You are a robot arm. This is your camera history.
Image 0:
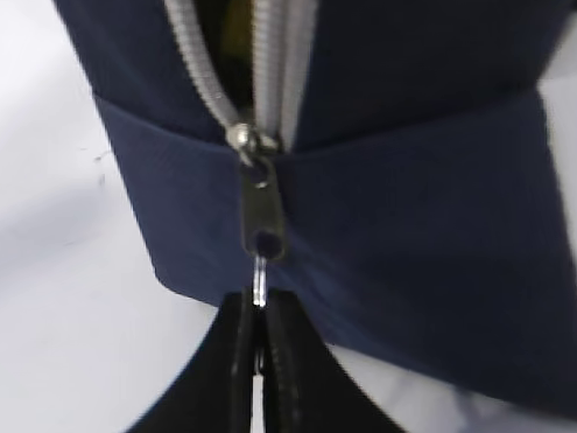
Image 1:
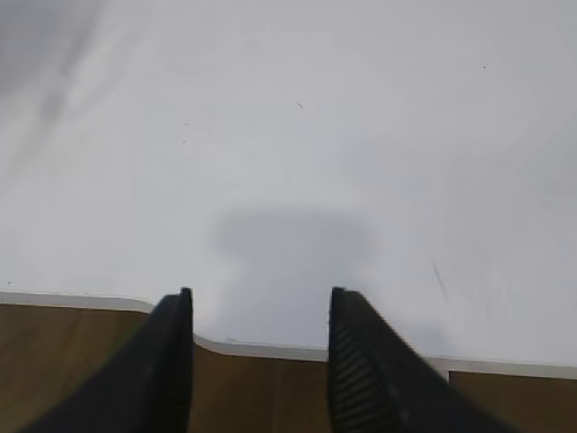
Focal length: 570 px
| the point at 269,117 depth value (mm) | 444 |
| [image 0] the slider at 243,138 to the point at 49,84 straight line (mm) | 315 |
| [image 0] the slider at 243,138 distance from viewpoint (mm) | 107 |
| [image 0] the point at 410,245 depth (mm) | 121 |
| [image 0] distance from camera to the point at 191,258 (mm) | 166 |
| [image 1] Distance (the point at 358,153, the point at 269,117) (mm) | 76 |
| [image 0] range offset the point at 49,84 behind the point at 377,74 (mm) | 281 |
